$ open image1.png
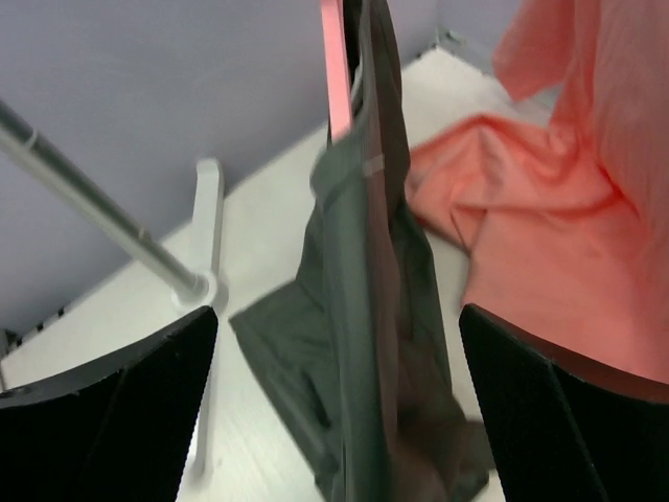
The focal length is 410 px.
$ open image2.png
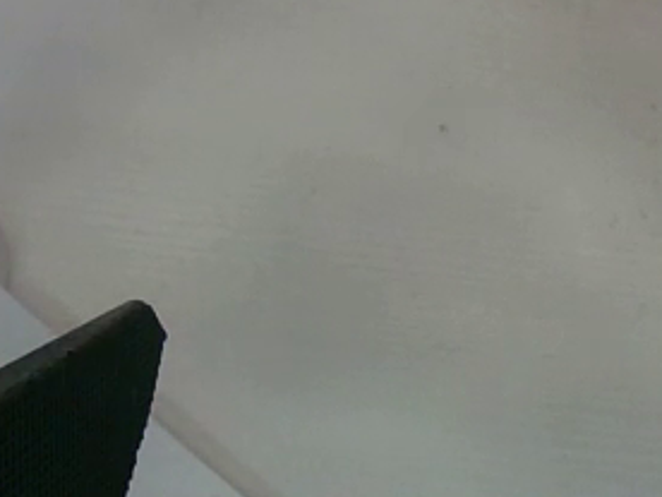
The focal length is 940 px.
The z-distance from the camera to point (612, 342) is 35cm.
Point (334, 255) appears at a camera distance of 35cm.
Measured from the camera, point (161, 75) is 37cm away.
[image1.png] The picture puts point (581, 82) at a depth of 37cm.
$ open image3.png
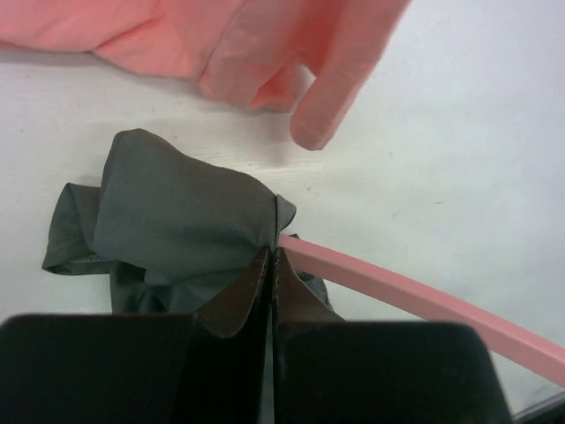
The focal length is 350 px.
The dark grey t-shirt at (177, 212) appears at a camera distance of 16cm.
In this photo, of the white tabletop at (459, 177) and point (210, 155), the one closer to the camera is point (210, 155).
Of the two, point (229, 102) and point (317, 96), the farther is point (229, 102).
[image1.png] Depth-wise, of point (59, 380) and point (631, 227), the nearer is point (59, 380).
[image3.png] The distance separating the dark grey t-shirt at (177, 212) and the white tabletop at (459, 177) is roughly 35cm.
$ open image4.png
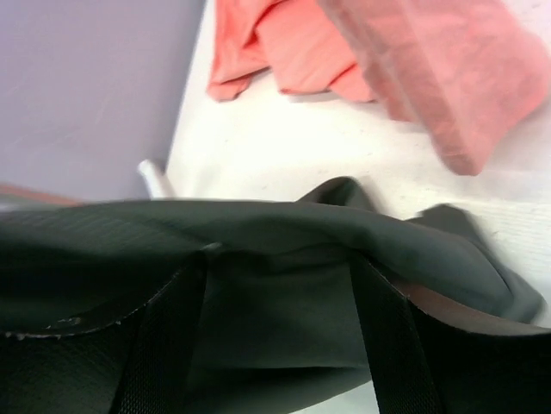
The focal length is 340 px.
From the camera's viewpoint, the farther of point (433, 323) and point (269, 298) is point (269, 298).
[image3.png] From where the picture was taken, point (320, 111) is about 24cm away.
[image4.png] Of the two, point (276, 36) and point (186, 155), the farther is point (186, 155).
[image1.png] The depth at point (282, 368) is 41cm.
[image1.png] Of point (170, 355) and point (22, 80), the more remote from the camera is point (22, 80).
